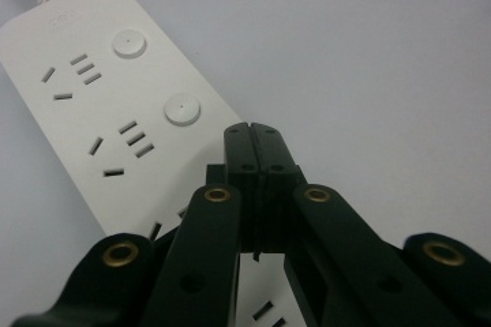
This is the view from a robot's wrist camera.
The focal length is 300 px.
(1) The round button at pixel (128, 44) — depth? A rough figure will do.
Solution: The camera is 13 cm from the round button at pixel (128, 44).
